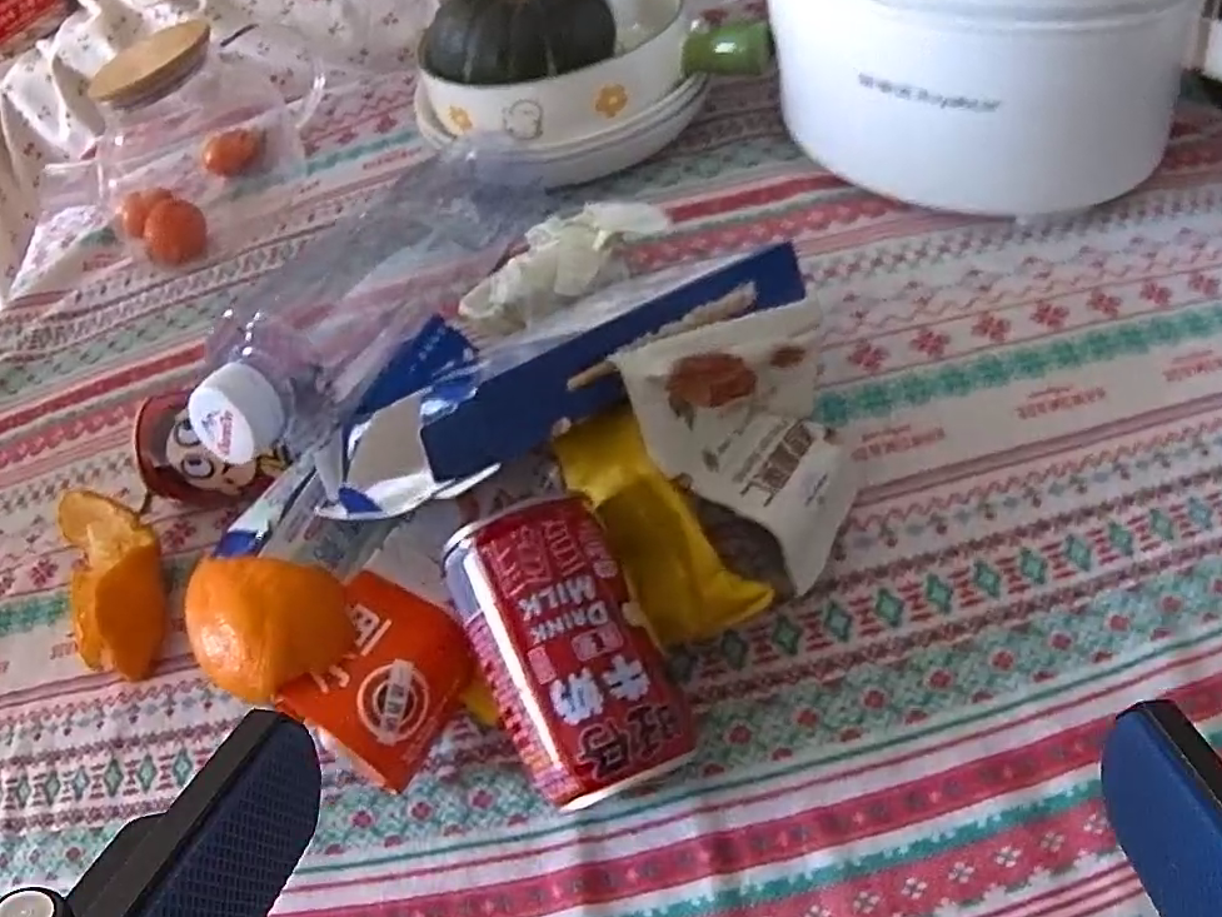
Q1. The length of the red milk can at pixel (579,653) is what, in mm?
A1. 84mm

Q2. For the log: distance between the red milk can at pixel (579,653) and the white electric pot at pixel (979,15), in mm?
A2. 294mm

